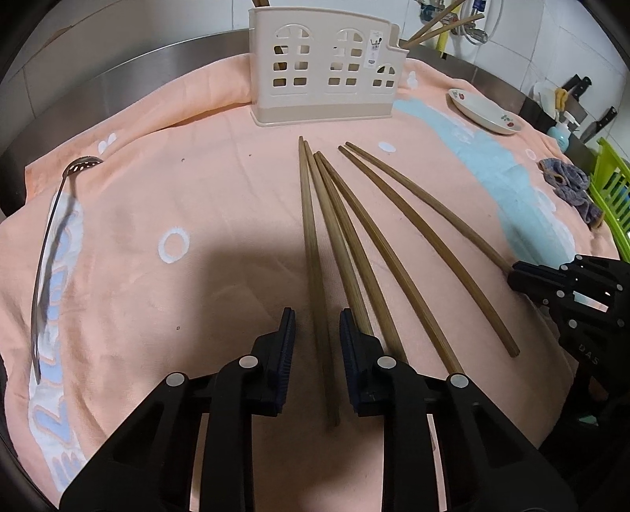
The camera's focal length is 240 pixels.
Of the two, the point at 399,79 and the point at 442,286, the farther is the point at 399,79.
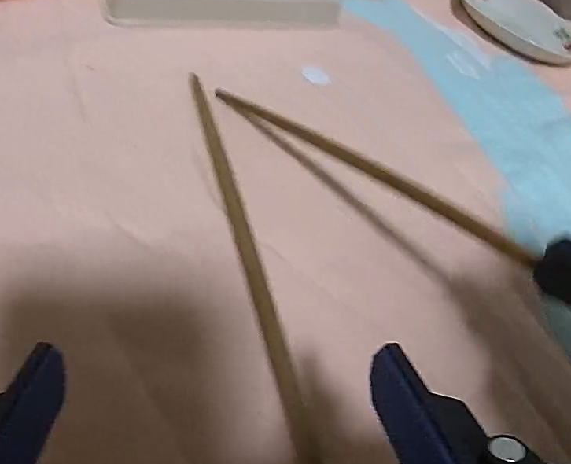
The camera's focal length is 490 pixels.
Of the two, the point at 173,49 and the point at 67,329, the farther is the point at 173,49.
